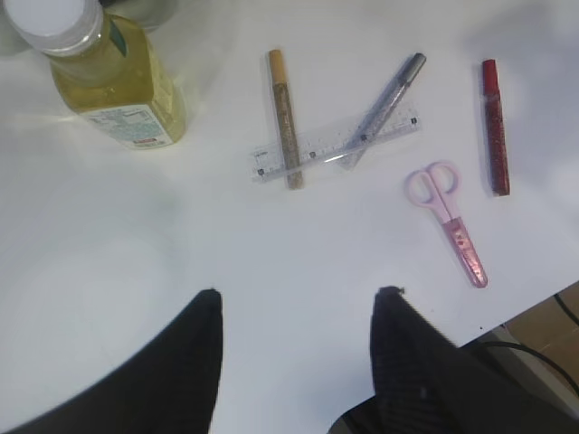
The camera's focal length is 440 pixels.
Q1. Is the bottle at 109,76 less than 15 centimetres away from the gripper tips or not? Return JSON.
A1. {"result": false}

